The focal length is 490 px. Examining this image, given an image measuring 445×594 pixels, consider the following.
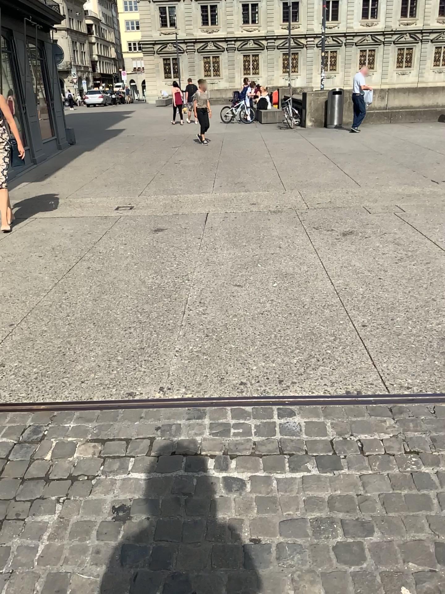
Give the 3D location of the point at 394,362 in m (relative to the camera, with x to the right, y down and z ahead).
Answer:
(0.97, 0.40, 2.78)

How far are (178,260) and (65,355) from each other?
1911 mm

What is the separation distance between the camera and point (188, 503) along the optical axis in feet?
6.10

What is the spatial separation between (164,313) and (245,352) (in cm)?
84

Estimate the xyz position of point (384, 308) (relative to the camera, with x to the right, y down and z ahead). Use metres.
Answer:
(1.15, 0.13, 3.49)

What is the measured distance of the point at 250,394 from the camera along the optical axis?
100 inches

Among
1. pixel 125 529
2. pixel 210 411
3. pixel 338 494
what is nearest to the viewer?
pixel 125 529

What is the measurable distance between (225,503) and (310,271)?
2.70m

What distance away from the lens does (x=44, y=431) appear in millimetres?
2293

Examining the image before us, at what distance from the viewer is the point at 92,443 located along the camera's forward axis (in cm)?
220

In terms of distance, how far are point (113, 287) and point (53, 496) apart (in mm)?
2314

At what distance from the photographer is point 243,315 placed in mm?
3469

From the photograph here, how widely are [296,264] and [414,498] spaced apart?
2799 millimetres

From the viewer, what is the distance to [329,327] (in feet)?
10.6

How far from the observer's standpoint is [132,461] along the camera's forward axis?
2.08 meters

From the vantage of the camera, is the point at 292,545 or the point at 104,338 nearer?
the point at 292,545

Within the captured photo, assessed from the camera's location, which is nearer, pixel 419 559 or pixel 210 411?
pixel 419 559

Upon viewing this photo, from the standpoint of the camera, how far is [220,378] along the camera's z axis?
106 inches

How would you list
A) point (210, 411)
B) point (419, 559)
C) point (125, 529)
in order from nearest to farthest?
point (419, 559)
point (125, 529)
point (210, 411)

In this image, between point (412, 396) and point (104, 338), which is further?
point (104, 338)

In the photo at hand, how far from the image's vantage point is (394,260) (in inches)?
175

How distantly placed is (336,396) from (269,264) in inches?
84.9

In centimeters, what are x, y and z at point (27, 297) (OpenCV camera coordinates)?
(-156, 5, 397)
